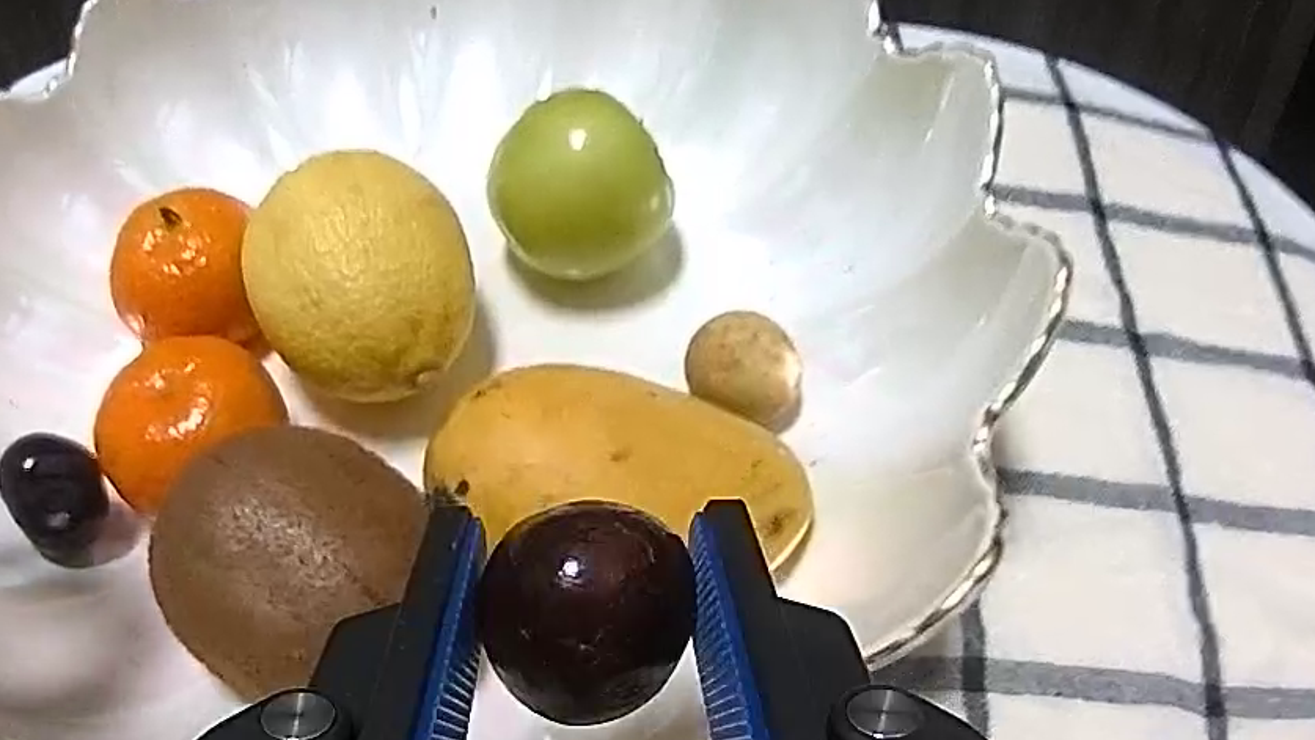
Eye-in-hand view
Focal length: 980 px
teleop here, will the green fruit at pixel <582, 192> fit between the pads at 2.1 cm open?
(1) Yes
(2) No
2
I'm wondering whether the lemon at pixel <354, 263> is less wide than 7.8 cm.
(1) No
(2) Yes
2
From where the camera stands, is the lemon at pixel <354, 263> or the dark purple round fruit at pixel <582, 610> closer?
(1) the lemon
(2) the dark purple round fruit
2
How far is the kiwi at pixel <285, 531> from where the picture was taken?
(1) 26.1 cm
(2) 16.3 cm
2
